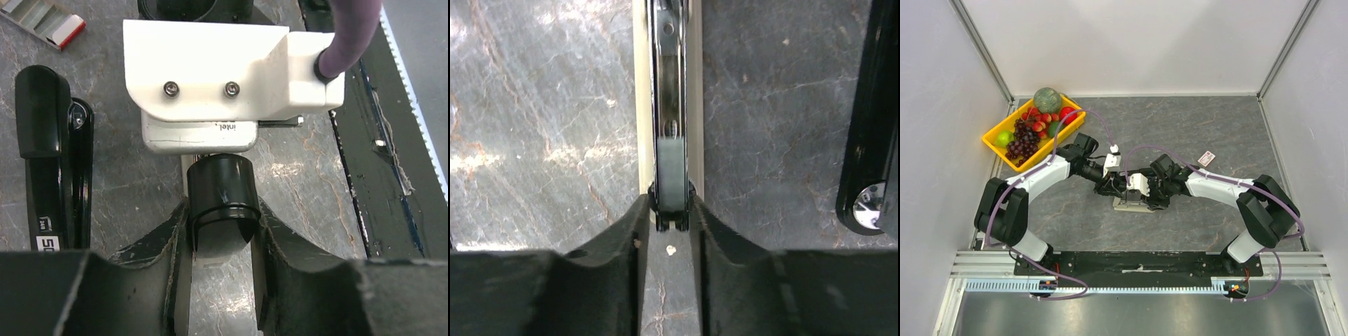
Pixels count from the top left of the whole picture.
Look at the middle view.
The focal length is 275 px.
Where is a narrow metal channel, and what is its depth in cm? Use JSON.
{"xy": [668, 84], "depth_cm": 11.9}
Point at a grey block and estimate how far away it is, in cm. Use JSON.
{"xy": [673, 168], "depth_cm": 13.2}
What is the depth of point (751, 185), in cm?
16.0
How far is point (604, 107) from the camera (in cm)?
15.2
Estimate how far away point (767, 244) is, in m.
0.171
